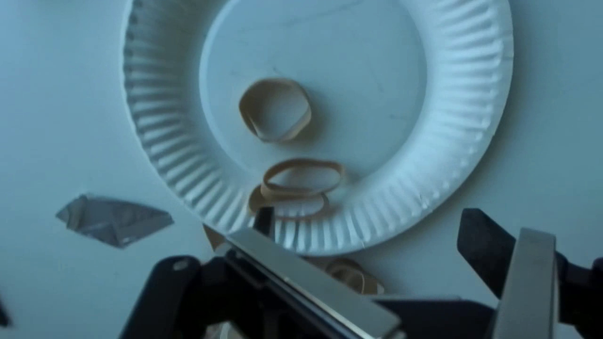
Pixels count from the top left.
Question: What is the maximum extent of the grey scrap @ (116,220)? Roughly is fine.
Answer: approximately 3 in

